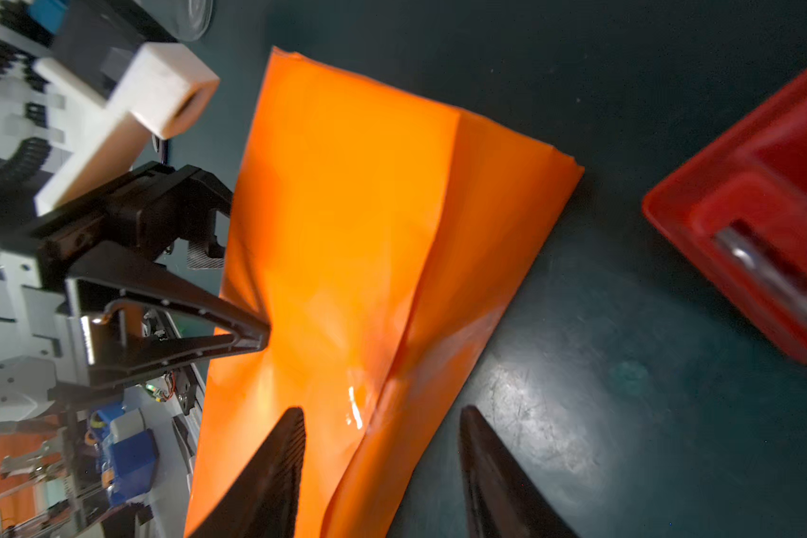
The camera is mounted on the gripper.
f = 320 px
The distance separating the wrapping paper seen at (351,190) from the fingertips is 7cm.
